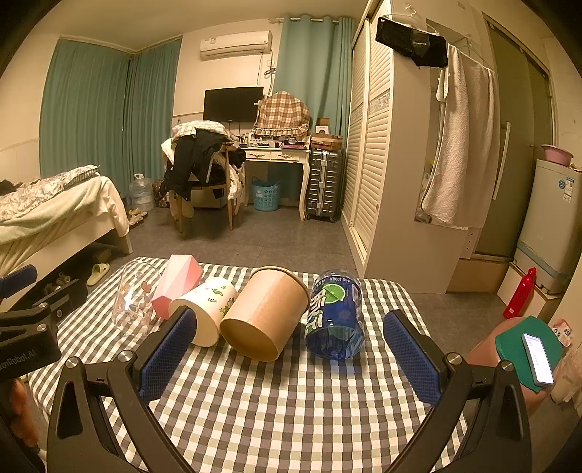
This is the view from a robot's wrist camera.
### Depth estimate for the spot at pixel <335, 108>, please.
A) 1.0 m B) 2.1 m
B) 2.1 m

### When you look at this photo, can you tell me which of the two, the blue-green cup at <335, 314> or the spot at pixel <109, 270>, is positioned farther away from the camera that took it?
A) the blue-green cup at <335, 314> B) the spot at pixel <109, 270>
B) the spot at pixel <109, 270>

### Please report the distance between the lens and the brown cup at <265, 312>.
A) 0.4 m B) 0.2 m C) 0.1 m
B) 0.2 m

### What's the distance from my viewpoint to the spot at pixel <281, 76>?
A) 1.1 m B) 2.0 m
B) 2.0 m

